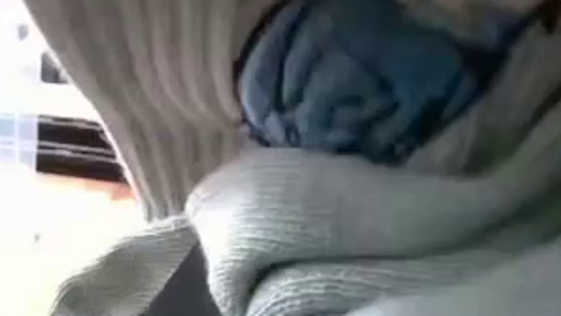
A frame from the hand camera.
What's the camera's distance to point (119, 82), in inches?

Approx. 4.0 in

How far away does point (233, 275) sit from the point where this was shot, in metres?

Approx. 0.079 m

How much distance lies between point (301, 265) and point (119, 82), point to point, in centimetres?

Approx. 4.8 cm

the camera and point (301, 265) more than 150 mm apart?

No

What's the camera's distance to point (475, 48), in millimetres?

Approx. 79 mm

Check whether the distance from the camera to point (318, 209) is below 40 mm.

No

